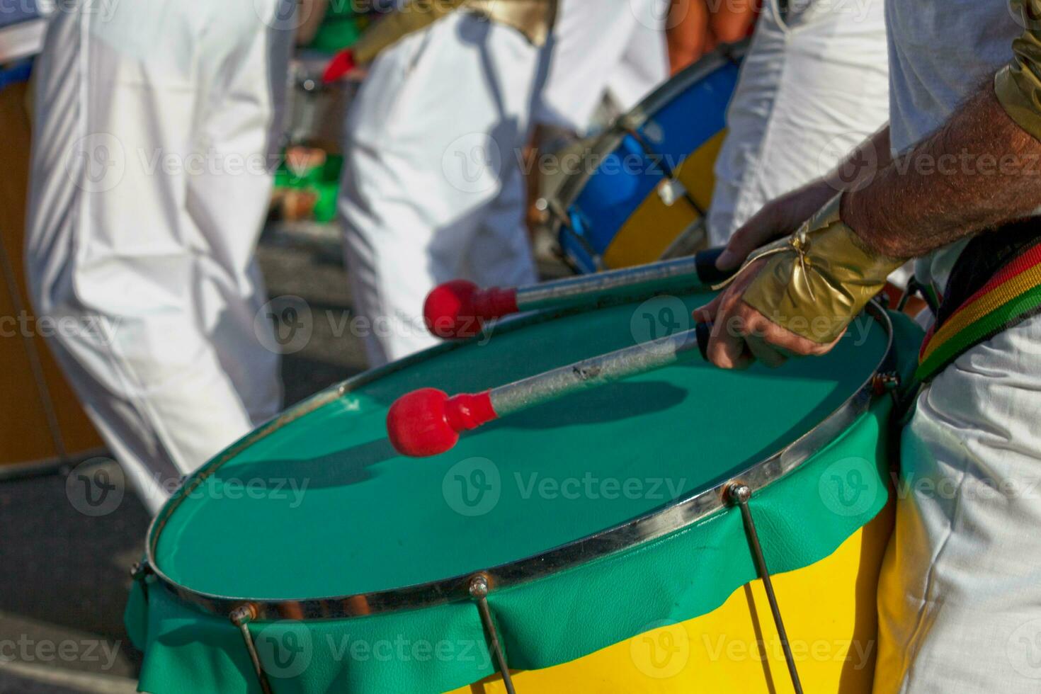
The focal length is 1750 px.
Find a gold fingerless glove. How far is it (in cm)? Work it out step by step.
Pixel: (818, 278)
Edge pixels: (755, 309), (870, 251)
Size in pixels = √((870 − 755)² + (309 − 251)²) = 129 px
Real size ≈ 11.2 cm
Depth = focal length × real size / size in pixels = 1750 × 11.2 / 129 = 151.9 cm
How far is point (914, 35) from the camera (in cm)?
155.2
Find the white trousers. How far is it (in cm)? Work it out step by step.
Pixel: (436, 173)
Edge pixels: (389, 360), (474, 17)
Size in pixels = √((474 − 389)² + (360 − 17)²) = 353 px
Real size ≈ 52.8 cm
Depth = focal length × real size / size in pixels = 1750 × 52.8 / 353 = 261.8 cm
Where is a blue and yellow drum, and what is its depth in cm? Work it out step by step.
Pixel: (650, 173)
Edge pixels: (579, 270), (746, 42)
Size in pixels = √((746 − 579)² + (270 − 42)²) = 283 px
Real size ≈ 38.6 cm
Depth = focal length × real size / size in pixels = 1750 × 38.6 / 283 = 238.7 cm
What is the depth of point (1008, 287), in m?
1.477
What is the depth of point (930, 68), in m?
1.556
